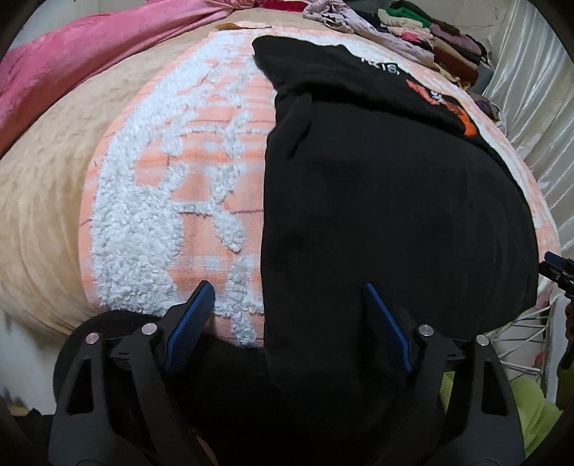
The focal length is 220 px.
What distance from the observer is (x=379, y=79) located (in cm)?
24.0

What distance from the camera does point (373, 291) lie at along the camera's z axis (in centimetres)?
9.8

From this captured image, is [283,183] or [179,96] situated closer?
[283,183]

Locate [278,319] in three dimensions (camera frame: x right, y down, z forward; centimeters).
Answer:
(-0.4, 4.4, 10.2)

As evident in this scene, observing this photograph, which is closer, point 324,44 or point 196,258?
point 196,258

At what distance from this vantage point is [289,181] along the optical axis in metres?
0.118

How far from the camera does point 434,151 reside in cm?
17.4

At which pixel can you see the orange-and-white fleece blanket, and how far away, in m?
(168, 172), 0.125 m

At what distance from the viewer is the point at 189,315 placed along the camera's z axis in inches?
3.14

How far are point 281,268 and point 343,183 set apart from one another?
0.204ft

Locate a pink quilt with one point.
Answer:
(89, 47)

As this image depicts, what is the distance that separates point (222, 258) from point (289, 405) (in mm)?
86

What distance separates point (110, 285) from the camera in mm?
99

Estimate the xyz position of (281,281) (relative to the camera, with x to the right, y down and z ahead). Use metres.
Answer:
(-0.003, 0.026, 0.107)

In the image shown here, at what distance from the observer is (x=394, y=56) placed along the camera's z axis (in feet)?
1.749

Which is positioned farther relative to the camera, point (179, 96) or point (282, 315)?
point (179, 96)

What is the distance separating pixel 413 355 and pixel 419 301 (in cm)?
6.6

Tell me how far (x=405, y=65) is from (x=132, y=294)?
2.639ft

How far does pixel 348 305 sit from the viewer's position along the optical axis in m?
0.106
